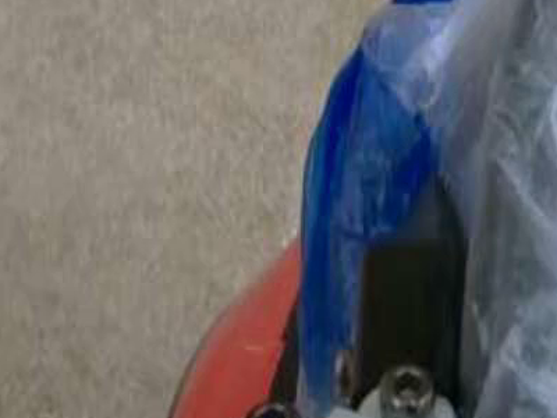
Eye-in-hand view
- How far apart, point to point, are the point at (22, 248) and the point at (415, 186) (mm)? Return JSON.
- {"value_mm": 371}
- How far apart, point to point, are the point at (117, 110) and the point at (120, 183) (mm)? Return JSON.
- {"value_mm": 44}
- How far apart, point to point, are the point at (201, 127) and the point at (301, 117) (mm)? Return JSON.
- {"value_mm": 84}
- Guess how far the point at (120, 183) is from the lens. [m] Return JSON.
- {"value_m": 0.498}
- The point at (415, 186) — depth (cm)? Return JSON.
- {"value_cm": 14.1}
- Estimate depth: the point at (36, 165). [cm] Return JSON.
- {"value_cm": 48.3}
